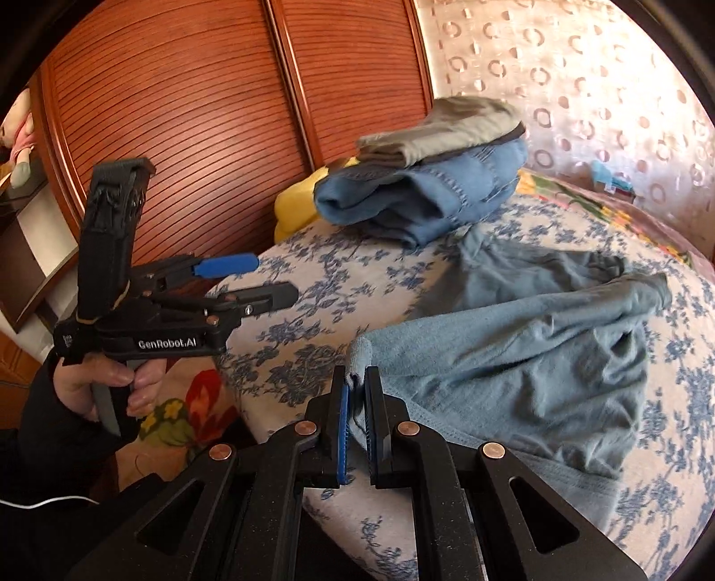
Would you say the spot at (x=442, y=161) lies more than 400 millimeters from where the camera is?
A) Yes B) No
B
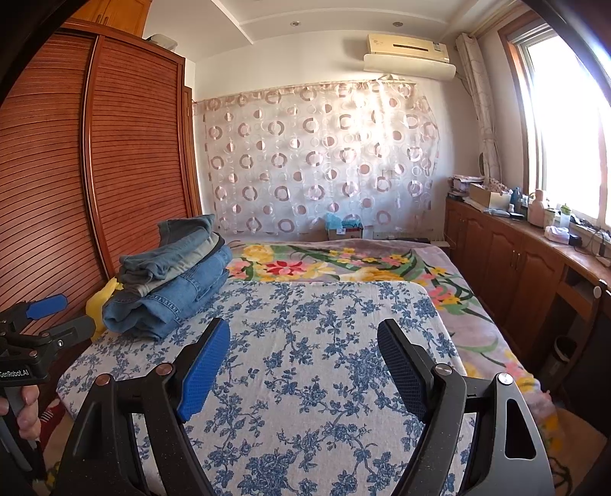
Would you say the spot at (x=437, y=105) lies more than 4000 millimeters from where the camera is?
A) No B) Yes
A
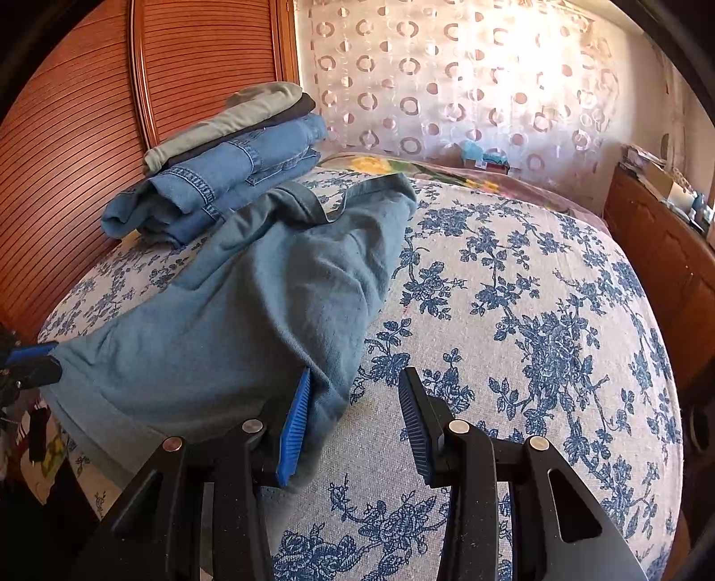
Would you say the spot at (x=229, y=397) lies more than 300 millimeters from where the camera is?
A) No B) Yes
A
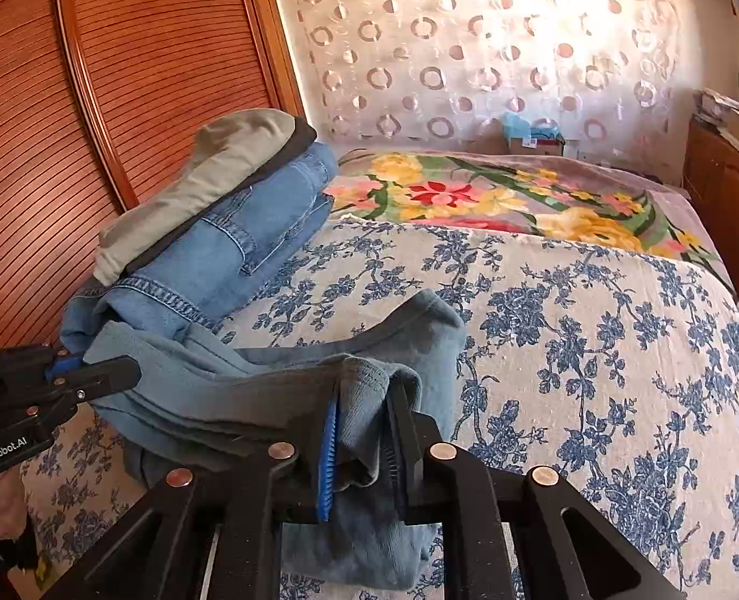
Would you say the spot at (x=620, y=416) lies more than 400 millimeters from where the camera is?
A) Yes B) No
B
